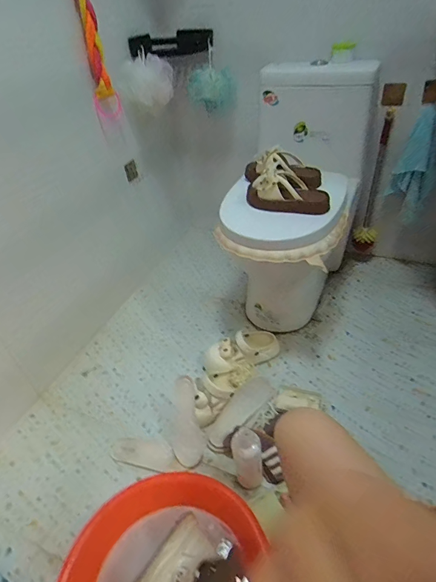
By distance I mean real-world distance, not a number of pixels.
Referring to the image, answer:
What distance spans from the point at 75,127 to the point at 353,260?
111.2cm

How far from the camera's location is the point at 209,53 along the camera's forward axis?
3.997ft

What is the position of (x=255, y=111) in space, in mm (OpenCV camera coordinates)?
(124, -598, 1188)

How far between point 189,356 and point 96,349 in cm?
31.6

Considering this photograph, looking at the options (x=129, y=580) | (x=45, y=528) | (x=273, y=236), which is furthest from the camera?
(x=273, y=236)

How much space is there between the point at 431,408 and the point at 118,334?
969mm

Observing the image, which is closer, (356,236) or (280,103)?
(280,103)

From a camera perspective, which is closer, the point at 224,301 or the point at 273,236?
the point at 273,236

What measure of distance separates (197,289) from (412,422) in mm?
832

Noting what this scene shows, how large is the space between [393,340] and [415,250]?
1.643 ft

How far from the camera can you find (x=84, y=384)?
1.083m

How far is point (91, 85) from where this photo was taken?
1059 mm

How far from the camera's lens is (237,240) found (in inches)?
35.87

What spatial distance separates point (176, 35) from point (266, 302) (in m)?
1.003

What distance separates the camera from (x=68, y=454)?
0.926 m

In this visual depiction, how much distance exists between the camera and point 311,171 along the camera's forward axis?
101.5 cm

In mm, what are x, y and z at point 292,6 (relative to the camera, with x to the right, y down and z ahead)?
(217, -834, 1042)

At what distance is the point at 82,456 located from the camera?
0.921m

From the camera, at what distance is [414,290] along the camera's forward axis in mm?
1259

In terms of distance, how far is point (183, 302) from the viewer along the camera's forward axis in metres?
1.359

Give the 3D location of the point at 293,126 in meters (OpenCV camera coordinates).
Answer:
(0.240, -0.524, 1.133)

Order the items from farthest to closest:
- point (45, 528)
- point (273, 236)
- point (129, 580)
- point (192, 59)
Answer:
point (192, 59) → point (273, 236) → point (45, 528) → point (129, 580)

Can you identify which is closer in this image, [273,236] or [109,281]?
[273,236]
